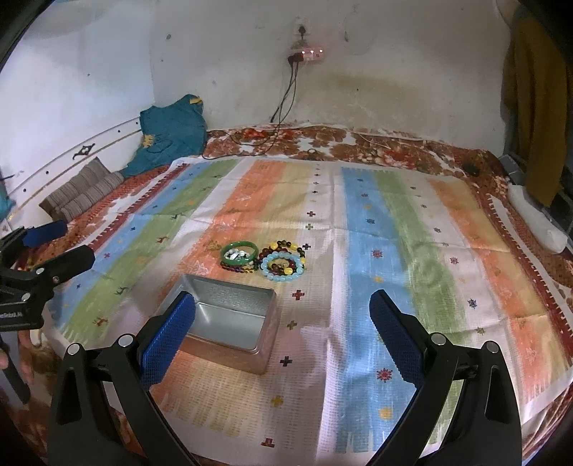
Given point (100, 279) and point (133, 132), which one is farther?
point (133, 132)

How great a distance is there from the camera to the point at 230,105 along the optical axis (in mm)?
1032

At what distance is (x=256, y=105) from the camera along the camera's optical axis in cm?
100.8

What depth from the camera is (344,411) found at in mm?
186

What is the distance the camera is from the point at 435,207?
0.547 meters

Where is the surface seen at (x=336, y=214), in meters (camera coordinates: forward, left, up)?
(0.510, -0.118, 0.048)

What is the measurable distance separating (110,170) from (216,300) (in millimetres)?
1045

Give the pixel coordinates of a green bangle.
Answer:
(240,251)

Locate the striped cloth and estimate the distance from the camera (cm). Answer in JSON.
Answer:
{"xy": [394, 251], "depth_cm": 40.6}

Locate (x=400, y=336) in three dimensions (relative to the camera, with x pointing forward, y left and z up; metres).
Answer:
(0.077, -0.048, -0.043)

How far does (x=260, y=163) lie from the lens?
0.779m

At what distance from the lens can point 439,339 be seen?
0.206 ft

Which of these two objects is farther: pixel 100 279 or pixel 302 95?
pixel 302 95

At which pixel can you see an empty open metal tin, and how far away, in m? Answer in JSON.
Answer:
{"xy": [229, 315], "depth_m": 0.304}

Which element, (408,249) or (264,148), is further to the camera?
(264,148)

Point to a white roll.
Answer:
(537, 218)

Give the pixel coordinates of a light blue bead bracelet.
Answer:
(282, 267)

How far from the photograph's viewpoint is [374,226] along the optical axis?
18.75 inches

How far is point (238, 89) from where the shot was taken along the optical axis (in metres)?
0.967

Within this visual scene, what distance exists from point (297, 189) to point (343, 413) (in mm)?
548

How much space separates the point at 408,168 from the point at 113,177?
1256 mm

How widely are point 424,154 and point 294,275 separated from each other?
0.852 metres
